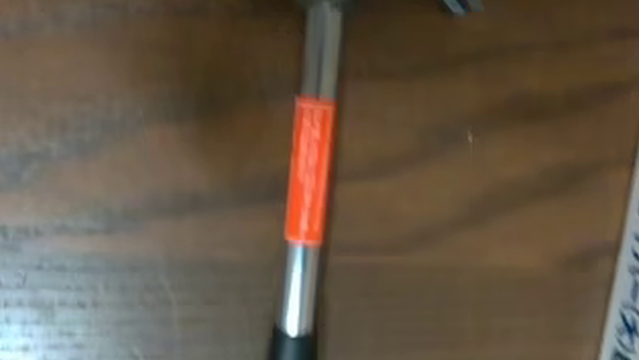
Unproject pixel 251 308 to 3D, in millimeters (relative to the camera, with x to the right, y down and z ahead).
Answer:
(-19, 35, 175)

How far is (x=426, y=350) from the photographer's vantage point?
0.607ft

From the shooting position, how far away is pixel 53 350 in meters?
0.169

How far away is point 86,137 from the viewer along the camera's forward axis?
0.529 ft

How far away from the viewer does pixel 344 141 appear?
0.172m

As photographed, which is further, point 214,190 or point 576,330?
point 576,330

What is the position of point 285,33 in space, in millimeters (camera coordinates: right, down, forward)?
(-9, -35, 165)

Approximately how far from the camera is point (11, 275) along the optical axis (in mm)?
164

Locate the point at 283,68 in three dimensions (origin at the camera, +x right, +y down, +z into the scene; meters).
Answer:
(-0.009, -0.027, 0.166)

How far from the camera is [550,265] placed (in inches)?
7.32

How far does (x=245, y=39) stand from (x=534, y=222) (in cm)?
9.1

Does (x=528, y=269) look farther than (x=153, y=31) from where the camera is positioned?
Yes

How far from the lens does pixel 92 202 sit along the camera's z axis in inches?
6.47

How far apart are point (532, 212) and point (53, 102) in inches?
5.00

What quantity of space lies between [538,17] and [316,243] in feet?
0.259

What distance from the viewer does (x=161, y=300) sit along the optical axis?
0.562 ft

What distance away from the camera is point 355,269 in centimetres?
17.8

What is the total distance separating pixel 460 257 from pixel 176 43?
0.305 ft

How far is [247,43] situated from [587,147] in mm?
93
